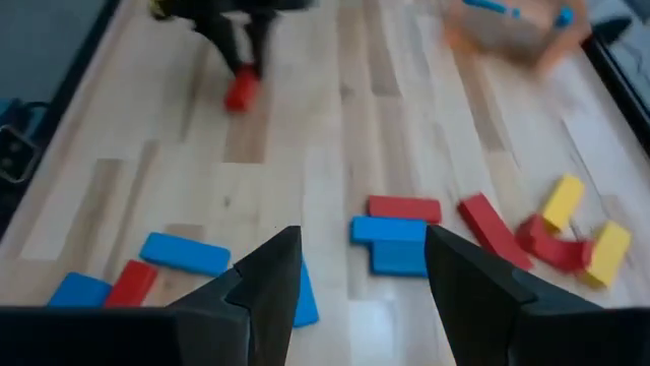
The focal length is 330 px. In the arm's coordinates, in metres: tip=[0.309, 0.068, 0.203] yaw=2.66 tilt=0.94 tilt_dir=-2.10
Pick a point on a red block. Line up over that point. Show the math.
Red block: pixel (138, 275)
Going straight down, the gripper lands at: (327, 337)
Offset right in the image ~ -0.164 m
Offset up in the image ~ 0.043 m
Image right, in the arm's axes = (cos(yaw), sin(yaw)) = (cos(2.66), sin(2.66)) = (-0.886, 0.463)
Image up, in the arm's axes = (-sin(yaw), cos(yaw)) = (-0.463, -0.886)
Move = offset right * image right + offset up * image up = -0.164 * (-0.886, 0.463) + 0.043 * (-0.463, -0.886) = (0.125, -0.114) m
New position = tip + move = (0.309, 0.068) + (0.125, -0.114) = (0.434, -0.046) m
Length of the move = sqrt(0.125**2 + (-0.114)**2) = 0.169 m
Lined up before the move (within 0.02 m)? 0.169 >= 0.02, so no
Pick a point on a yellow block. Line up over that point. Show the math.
Yellow block: pixel (612, 242)
Going straight down, the gripper lands at: (327, 337)
Offset right in the image ~ 0.295 m
Offset up in the image ~ 0.091 m
Image right, in the arm's axes = (cos(yaw), sin(yaw)) = (cos(2.66), sin(2.66)) = (-0.886, 0.463)
Image up, in the arm's axes = (-sin(yaw), cos(yaw)) = (-0.463, -0.886)
Move = offset right * image right + offset up * image up = 0.295 * (-0.886, 0.463) + 0.091 * (-0.463, -0.886) = (-0.304, 0.056) m
New position = tip + move = (0.309, 0.068) + (-0.304, 0.056) = (0.005, 0.124) m
Length of the move = sqrt((-0.304)**2 + 0.056**2) = 0.309 m
Lined up before the move (within 0.02 m)? 0.309 >= 0.02, so no
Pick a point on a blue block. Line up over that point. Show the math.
Blue block: pixel (175, 252)
Going straight down, the gripper lands at: (327, 337)
Offset right in the image ~ -0.137 m
Offset up in the image ~ 0.064 m
Image right, in the arm's axes = (cos(yaw), sin(yaw)) = (cos(2.66), sin(2.66)) = (-0.886, 0.463)
Image up, in the arm's axes = (-sin(yaw), cos(yaw)) = (-0.463, -0.886)
Move = offset right * image right + offset up * image up = -0.137 * (-0.886, 0.463) + 0.064 * (-0.463, -0.886) = (0.092, -0.120) m
New position = tip + move = (0.309, 0.068) + (0.092, -0.120) = (0.401, -0.052) m
Length of the move = sqrt(0.092**2 + (-0.120)**2) = 0.151 m
Lined up before the move (within 0.02 m)? 0.151 >= 0.02, so no
